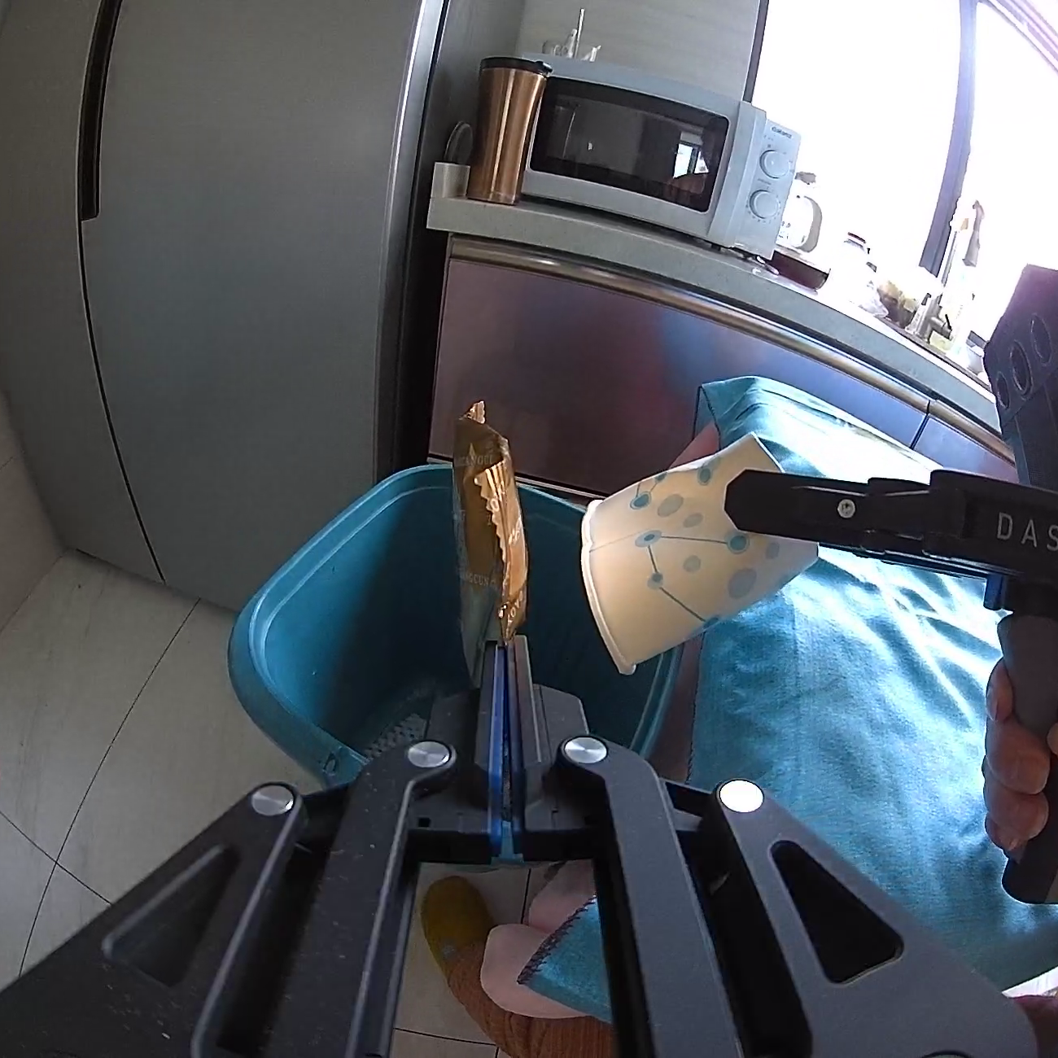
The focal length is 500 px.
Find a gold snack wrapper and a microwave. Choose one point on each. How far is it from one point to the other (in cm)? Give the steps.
Gold snack wrapper: pixel (491, 538), depth ≈ 13.7 cm
Microwave: pixel (649, 155), depth ≈ 56.4 cm
Gap across the image ≈ 59.1 cm
Depth gap = 56.4 − 13.7 = 42.7 cm
Total distance = √(gap across the image² + depth gap²) = √(59.1² + 42.7²) = 72.9 cm
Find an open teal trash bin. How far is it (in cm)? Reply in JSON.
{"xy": [299, 603], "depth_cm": 23.9}
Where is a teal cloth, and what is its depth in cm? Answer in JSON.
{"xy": [861, 692], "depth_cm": 15.3}
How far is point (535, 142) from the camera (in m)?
0.591
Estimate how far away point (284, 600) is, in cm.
22.6
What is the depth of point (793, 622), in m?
0.178
